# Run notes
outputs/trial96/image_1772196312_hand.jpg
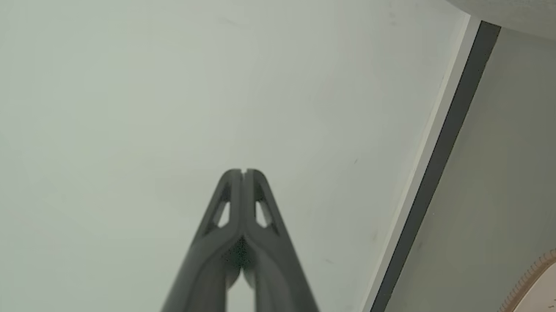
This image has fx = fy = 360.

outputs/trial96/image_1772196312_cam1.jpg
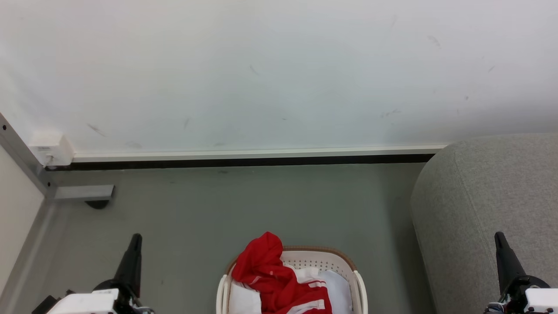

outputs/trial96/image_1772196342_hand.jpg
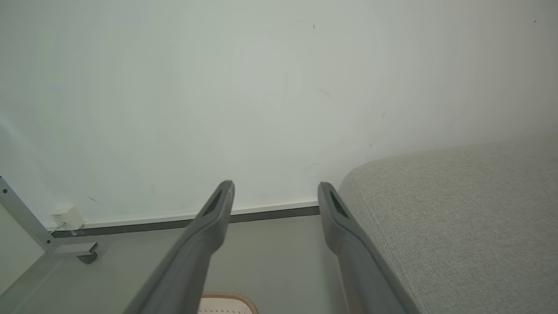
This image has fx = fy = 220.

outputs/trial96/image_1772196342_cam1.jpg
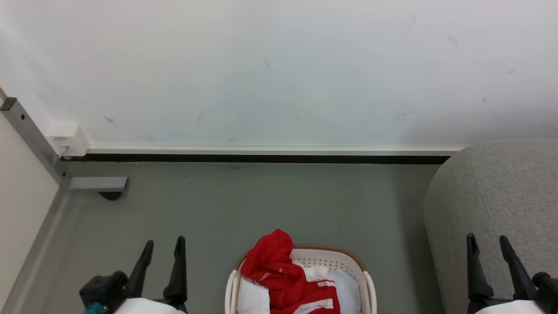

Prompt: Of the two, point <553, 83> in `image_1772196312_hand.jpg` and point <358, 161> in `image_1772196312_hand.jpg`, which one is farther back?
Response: Point <358, 161> in `image_1772196312_hand.jpg` sits farther back.

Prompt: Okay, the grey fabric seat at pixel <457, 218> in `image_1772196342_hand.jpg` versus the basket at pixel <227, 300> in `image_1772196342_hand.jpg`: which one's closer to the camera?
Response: The grey fabric seat is nearer.

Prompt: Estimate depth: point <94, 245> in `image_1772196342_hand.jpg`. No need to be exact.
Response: That's 731 millimeters.

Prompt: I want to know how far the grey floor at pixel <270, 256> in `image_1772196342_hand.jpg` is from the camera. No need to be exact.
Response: It's 674 millimeters away.

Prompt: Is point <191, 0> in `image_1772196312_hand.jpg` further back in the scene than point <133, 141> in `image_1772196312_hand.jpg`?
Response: no

